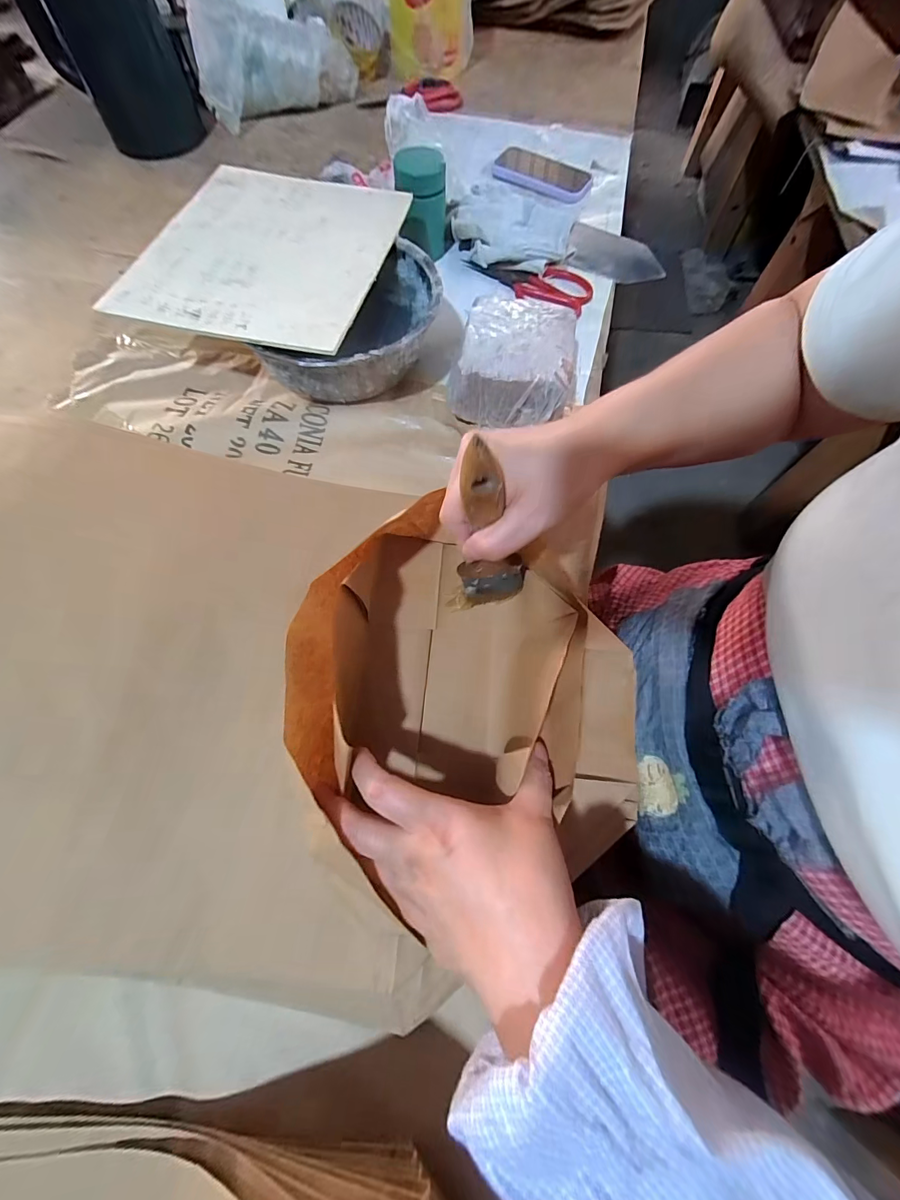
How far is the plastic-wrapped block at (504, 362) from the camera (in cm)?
42.6
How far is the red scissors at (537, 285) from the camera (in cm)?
52.5
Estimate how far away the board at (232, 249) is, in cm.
41.3
